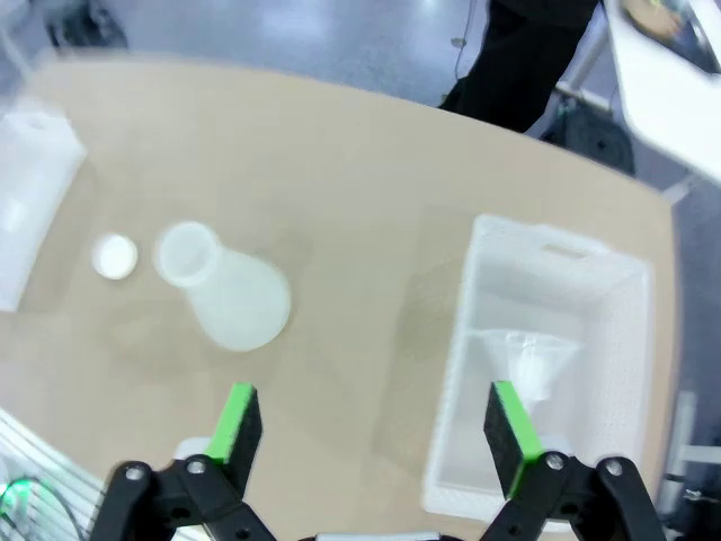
The surface at x=302, y=26 — depth in cm? Digits only.
175.5
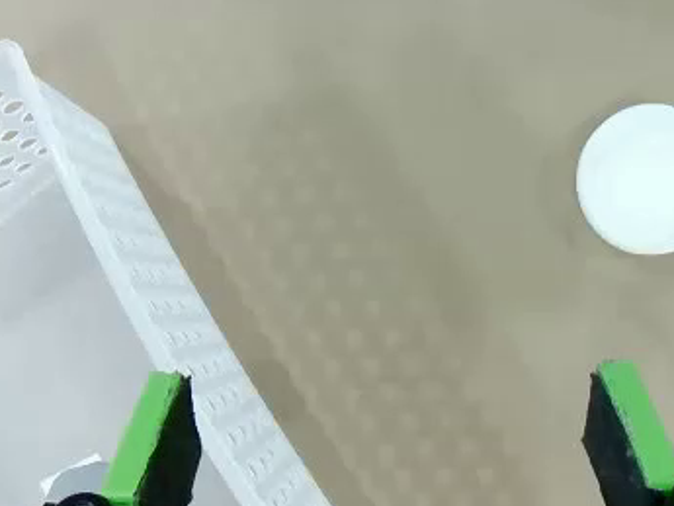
The surface at x=485, y=42 — depth in cm? Digits only.
25.1
